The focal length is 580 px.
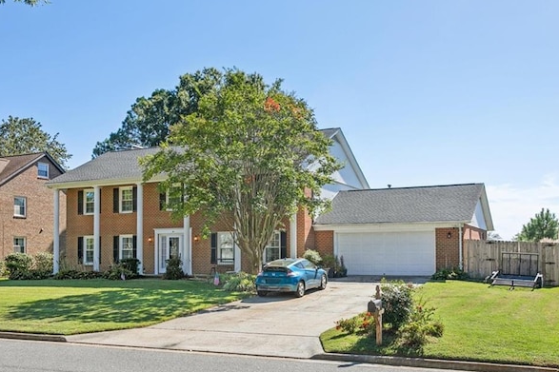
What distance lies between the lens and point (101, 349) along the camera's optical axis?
41.8 ft

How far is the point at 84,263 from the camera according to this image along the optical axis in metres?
33.6

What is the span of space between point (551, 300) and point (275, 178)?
36.7 ft

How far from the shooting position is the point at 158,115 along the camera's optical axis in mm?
56610

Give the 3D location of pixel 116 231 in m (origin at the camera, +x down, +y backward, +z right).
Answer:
(2.59, -33.03, -9.23)

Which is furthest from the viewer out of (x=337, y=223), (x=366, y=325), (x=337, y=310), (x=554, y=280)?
(x=337, y=223)

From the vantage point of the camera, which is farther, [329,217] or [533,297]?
[329,217]

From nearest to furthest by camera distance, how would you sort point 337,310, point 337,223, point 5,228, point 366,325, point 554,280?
point 366,325, point 337,310, point 554,280, point 337,223, point 5,228

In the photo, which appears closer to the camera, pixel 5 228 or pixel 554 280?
pixel 554 280

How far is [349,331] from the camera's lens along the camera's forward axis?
13160 mm

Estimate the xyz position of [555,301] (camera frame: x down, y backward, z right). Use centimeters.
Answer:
(352, -1779, 843)

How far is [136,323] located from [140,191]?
635 inches

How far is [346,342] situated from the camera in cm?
1224

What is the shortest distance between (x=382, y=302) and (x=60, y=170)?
36826 mm

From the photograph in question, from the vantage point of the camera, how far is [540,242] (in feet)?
79.5

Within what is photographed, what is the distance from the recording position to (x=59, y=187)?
1355 inches

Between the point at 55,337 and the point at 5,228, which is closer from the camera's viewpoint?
the point at 55,337

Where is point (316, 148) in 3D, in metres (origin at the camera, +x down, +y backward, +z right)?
(-1.52, -23.89, 1.52)

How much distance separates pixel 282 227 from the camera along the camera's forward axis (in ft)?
92.5

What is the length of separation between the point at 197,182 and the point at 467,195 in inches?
533

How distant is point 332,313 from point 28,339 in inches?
322

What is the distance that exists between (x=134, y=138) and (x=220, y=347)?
165 feet

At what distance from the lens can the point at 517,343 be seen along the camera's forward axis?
451 inches
